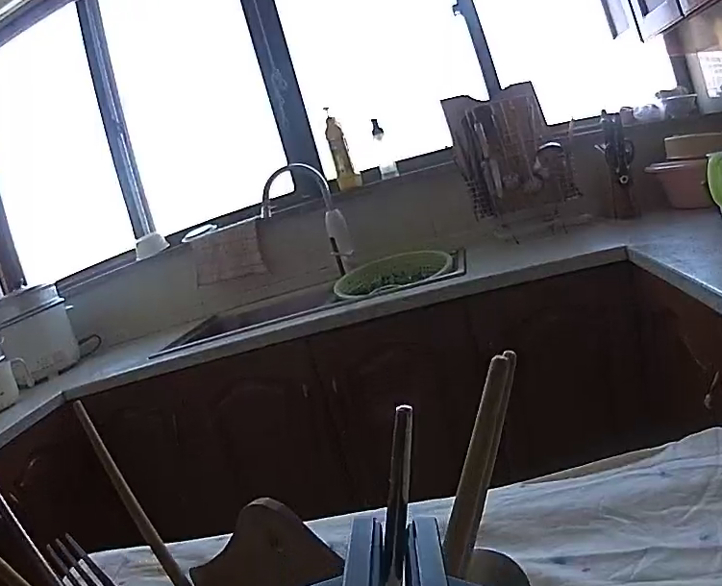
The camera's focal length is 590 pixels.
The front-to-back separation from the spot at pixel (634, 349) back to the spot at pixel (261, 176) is 85cm.
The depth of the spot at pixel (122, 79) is 202cm.
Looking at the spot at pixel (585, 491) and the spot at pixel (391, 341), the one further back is the spot at pixel (391, 341).
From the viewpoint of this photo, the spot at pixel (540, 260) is 121cm away.
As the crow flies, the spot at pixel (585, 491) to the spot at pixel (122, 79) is 216cm.
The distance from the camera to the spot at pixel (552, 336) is 120cm.
